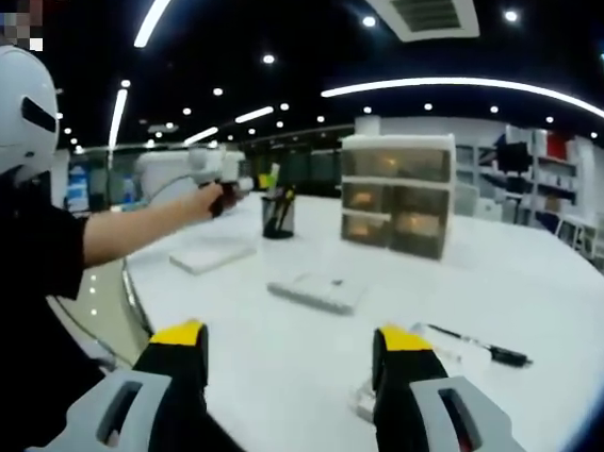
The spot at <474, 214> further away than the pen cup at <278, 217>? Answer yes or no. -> Yes.
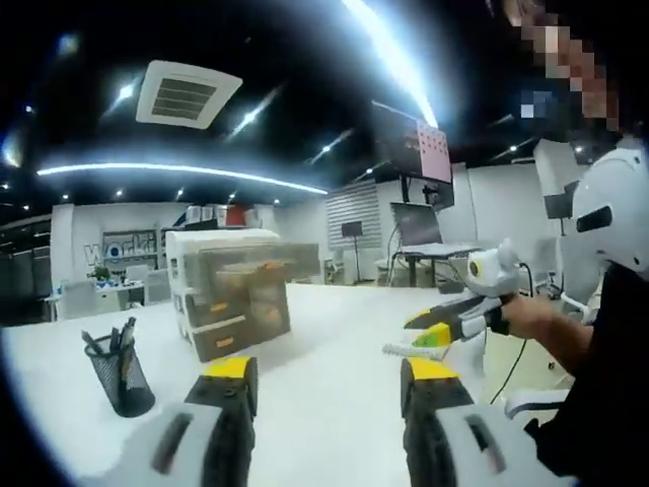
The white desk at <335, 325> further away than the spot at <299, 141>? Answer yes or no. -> No.
